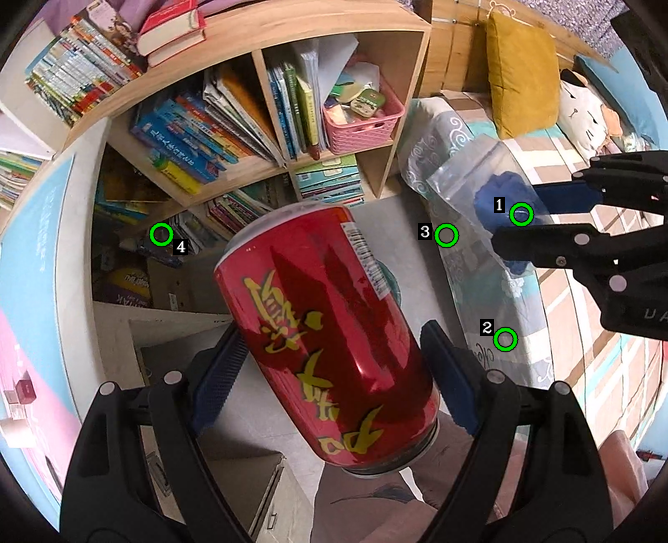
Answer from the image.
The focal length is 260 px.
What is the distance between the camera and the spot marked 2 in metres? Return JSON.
{"value_m": 0.530}
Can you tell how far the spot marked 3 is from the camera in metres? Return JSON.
{"value_m": 0.719}
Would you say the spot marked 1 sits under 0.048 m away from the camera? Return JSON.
{"value": false}
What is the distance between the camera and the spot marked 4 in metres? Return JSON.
{"value_m": 0.708}
